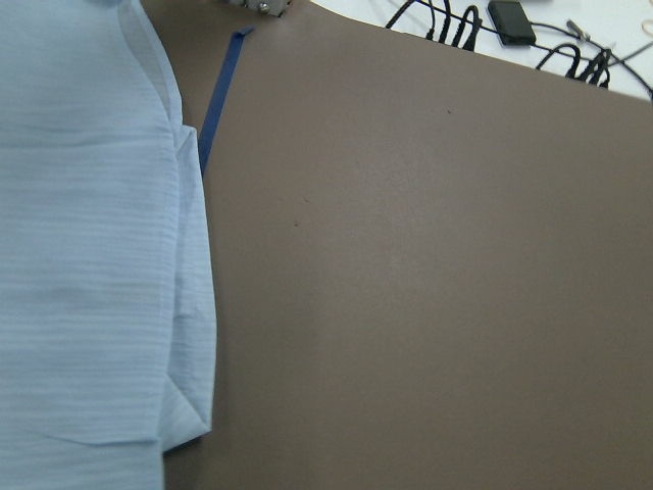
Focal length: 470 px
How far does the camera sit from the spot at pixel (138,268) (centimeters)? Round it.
Around 29 cm
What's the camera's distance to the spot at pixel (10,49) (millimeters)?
Around 337 mm
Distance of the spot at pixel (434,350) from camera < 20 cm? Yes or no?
No
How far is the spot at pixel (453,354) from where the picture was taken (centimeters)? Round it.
Around 31 cm
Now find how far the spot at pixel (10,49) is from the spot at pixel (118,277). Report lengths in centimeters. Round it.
Around 20 cm
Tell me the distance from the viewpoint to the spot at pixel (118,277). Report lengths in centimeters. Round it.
Around 28 cm
